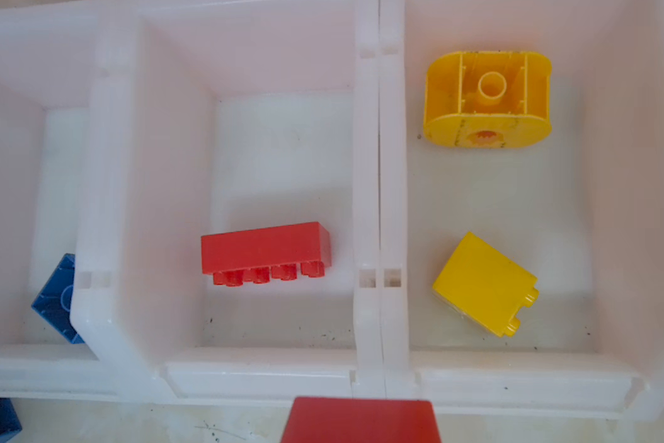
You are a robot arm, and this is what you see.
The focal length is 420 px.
**need width of the four-stud yellow brick at pixel (484, 283)
Answer in cm. A rough figure will do.**
Around 4 centimeters across.

**From this vantage point, how far off is the four-stud yellow brick at pixel (484, 283) in cm? A rough figure will do.**
That's 20 centimeters.

